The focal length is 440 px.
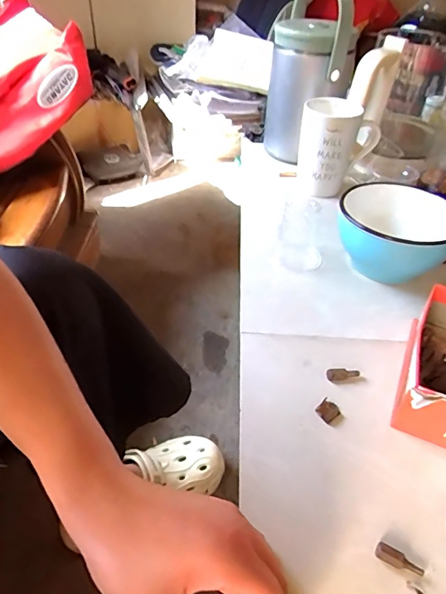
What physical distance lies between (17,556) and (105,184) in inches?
47.21

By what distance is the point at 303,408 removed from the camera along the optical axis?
1.236 ft

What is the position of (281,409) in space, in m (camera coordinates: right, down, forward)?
(0.050, 0.096, 0.374)

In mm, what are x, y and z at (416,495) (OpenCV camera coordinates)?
(141, 144, 319)

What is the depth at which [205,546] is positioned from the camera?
8.85 inches

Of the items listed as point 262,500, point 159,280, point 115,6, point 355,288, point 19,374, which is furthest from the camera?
point 115,6

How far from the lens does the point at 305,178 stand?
697mm

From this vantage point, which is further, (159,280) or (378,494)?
(159,280)

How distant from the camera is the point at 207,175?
1802 millimetres

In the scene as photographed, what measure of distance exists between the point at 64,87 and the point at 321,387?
75.7 cm

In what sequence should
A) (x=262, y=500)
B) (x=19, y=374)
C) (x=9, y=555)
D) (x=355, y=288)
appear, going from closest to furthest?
(x=19, y=374)
(x=262, y=500)
(x=355, y=288)
(x=9, y=555)

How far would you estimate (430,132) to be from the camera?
2.617ft

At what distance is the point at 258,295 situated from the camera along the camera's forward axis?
0.569 m

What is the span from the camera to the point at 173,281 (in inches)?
45.80

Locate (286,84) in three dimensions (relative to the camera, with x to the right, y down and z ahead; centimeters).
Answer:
(10.0, -33.4, 69.2)

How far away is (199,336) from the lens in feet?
3.425

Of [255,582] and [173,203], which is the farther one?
[173,203]

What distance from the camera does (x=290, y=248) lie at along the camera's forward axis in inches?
22.00

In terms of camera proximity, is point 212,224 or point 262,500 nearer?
point 262,500

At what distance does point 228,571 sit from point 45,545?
0.645 m

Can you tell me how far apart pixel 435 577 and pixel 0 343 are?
32.3 centimetres

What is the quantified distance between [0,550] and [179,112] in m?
1.341

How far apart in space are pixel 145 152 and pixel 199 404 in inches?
41.42
